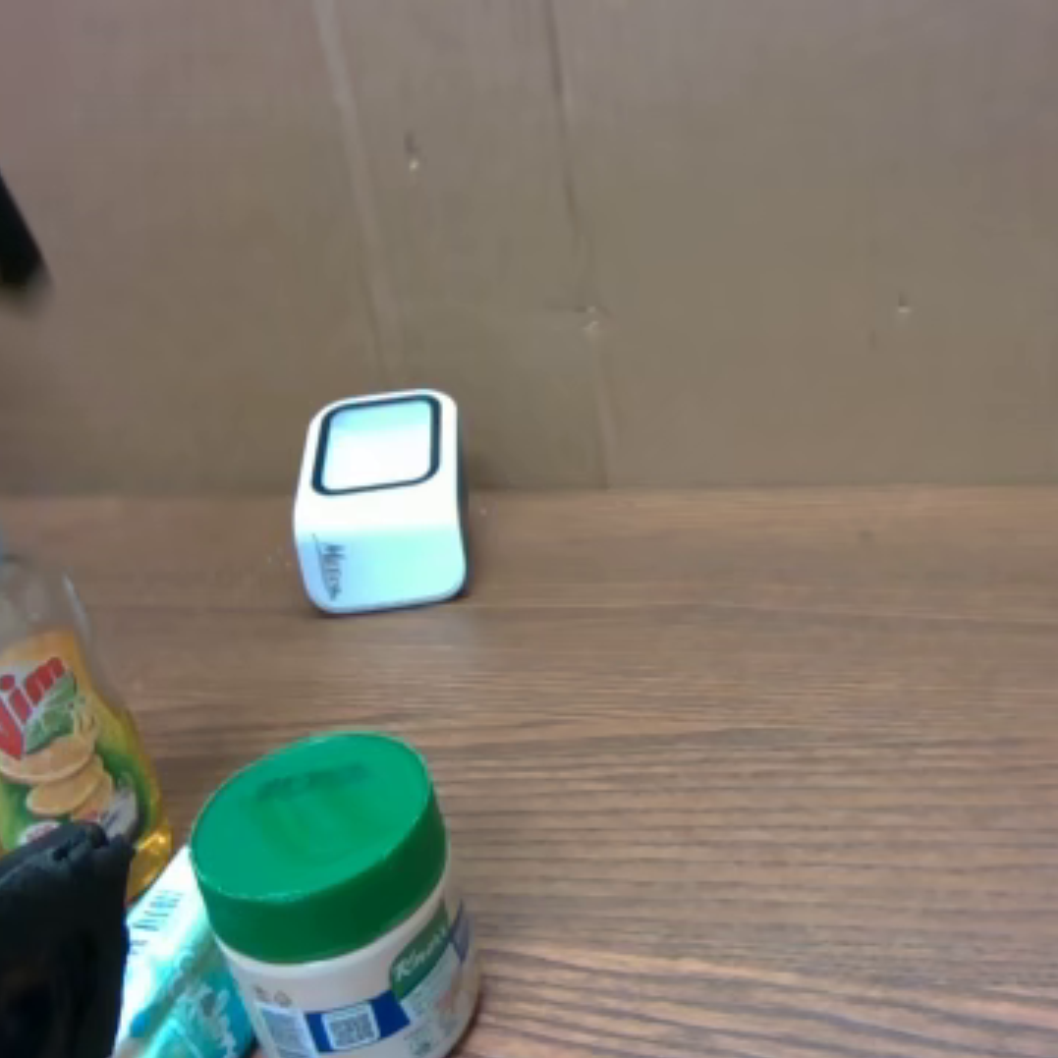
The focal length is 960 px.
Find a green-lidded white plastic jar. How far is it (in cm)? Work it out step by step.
Location: (322, 844)
Endpoints: (220, 941), (450, 877)
Apparent size = √((450 − 220)² + (941 − 877)²) = 239 px
Real size ≈ 6.0 cm
Depth = focal length × real size ÷ apparent size = 960 × 6.0 ÷ 239 = 24.1 cm
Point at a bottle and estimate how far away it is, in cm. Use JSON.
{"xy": [13, 723], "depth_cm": 30.5}
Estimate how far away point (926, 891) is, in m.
0.32
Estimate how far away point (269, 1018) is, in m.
0.25
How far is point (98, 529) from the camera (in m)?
0.69
